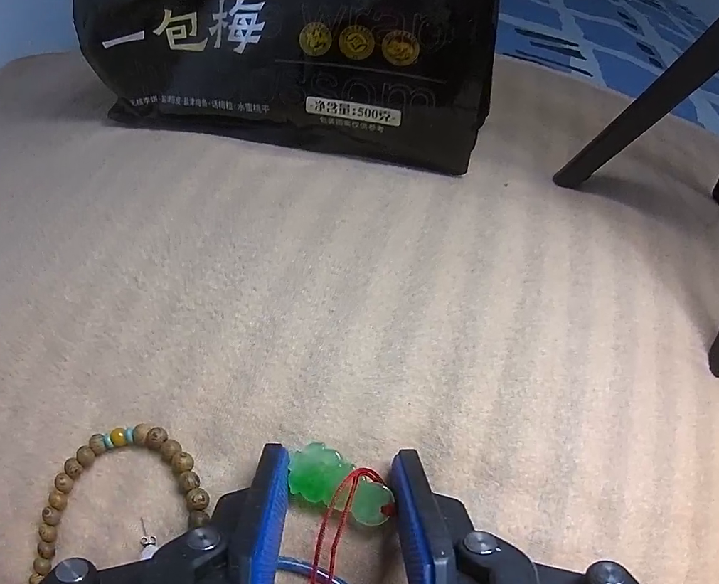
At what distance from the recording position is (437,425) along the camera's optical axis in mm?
130

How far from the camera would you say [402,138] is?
195 millimetres

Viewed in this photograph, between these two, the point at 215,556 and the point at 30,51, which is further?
the point at 30,51

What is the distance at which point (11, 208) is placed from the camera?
204 mm

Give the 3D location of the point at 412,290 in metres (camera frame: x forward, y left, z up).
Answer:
(0.161, -0.020, 0.001)

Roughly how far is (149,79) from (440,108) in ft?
0.567

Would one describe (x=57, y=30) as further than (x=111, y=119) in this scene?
Yes

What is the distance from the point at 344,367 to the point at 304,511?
0.049 metres

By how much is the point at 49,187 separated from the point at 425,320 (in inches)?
9.08

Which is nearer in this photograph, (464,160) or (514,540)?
(514,540)

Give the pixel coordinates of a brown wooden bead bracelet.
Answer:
[116, 455]

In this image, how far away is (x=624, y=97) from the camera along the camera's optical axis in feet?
0.877

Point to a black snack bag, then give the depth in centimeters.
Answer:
(288,20), 17.7 centimeters

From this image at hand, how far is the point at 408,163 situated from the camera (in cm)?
20.4

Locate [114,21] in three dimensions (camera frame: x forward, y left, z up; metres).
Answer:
(0.194, 0.140, 0.167)

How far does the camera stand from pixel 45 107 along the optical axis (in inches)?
10.99

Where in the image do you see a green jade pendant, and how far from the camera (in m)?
[323,476], 0.116 m

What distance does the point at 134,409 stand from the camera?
133mm

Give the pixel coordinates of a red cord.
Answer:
[323, 569]

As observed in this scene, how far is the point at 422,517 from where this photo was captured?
8.5 centimetres

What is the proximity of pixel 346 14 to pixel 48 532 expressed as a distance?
0.770 ft
